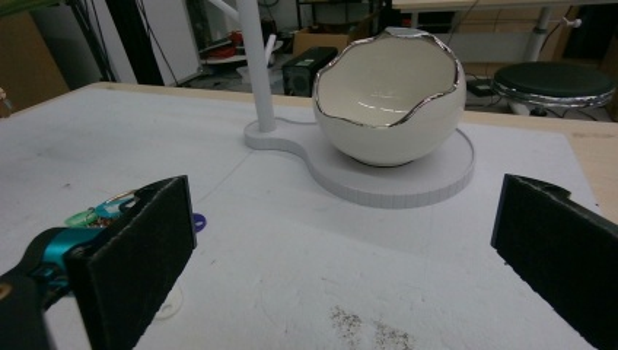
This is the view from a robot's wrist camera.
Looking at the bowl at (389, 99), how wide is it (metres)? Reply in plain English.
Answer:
The real-world width of the bowl at (389, 99) is close to 0.122 metres.
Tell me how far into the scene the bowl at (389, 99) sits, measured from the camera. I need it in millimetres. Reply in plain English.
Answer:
The bowl at (389, 99) has a depth from the camera of 330 millimetres.
